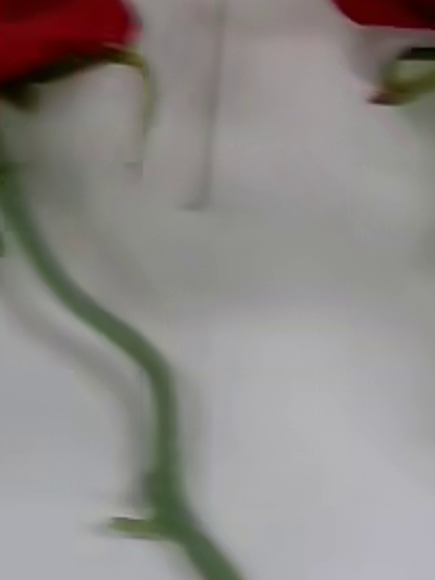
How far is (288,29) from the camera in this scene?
17.8cm

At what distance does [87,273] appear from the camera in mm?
170

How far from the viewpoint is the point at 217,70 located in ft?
0.58

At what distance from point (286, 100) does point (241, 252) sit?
34 millimetres

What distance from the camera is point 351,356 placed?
17.1cm

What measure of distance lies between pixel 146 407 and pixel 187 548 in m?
0.03

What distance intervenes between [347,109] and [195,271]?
0.05 metres

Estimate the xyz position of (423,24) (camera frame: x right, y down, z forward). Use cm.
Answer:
(3.9, -5.0, 16.0)

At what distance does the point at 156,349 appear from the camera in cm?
16.9

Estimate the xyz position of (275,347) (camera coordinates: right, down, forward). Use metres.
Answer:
(0.011, 0.011, 0.170)

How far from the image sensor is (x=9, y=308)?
0.559ft

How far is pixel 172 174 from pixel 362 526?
0.258ft

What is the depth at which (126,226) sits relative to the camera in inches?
6.74

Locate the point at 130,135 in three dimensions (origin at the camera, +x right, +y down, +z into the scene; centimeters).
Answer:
(-1.8, -3.2, 17.3)

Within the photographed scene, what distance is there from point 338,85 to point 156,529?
97 mm

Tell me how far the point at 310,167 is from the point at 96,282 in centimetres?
4.9

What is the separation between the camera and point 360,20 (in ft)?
0.54

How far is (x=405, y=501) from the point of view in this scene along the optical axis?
0.557 feet
